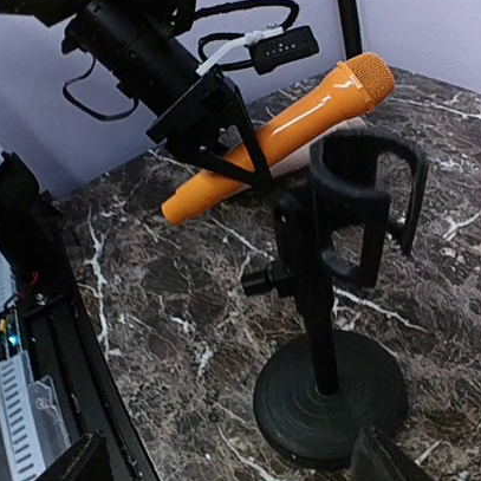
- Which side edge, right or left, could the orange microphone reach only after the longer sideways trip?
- left
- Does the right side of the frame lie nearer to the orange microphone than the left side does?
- yes
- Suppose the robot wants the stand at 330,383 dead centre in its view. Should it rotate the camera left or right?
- right
